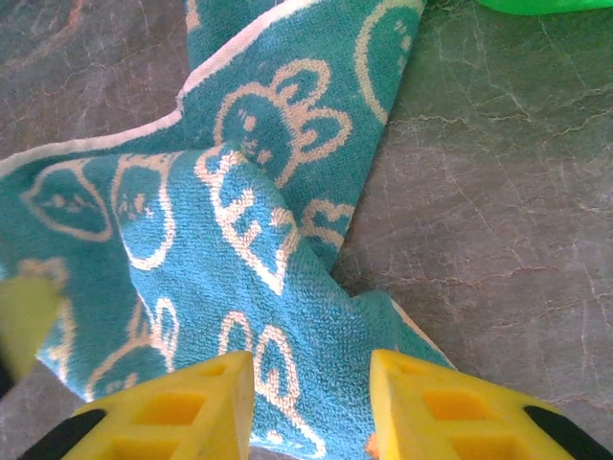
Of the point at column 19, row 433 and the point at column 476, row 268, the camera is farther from the point at column 19, row 433.
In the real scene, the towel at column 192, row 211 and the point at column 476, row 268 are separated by 11.5cm, point to point.
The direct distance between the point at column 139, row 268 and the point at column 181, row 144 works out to 6.3cm.
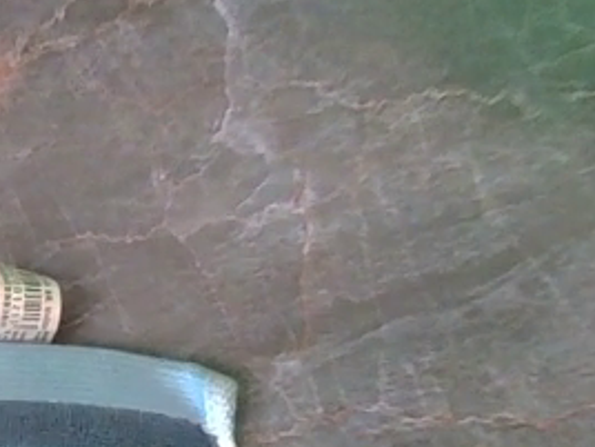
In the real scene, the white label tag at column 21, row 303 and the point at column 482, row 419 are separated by 10.6cm, point to point.
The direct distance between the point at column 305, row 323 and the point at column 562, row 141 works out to 6.7cm.
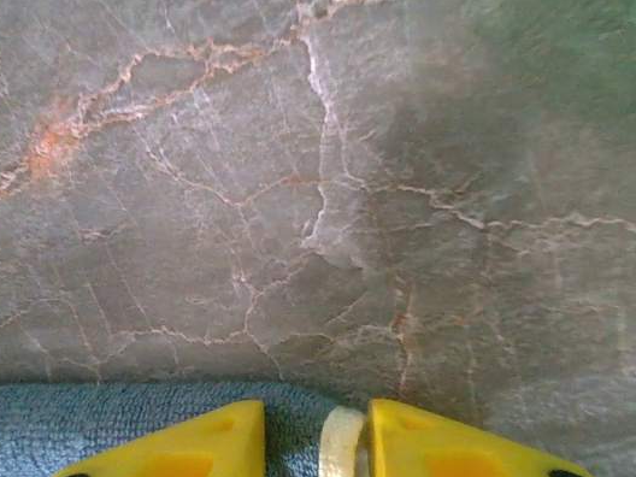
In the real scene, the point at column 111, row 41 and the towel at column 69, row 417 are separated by 8.2cm, point to point.
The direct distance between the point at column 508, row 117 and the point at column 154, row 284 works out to 7.8cm.
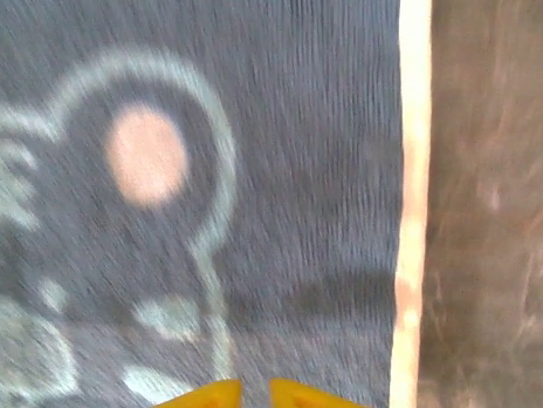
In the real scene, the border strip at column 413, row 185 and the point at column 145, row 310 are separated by 8.4cm, point to point.
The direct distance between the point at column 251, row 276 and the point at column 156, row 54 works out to 6.8cm.
